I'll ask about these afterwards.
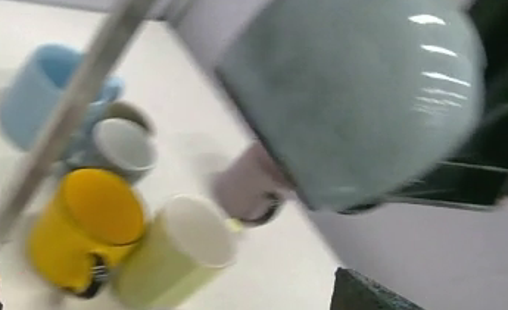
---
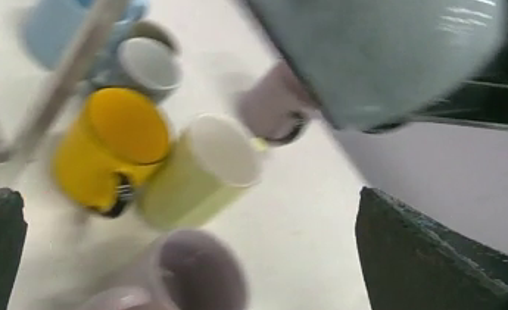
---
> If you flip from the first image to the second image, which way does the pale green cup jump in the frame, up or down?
up
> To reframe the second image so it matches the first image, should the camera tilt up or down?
up
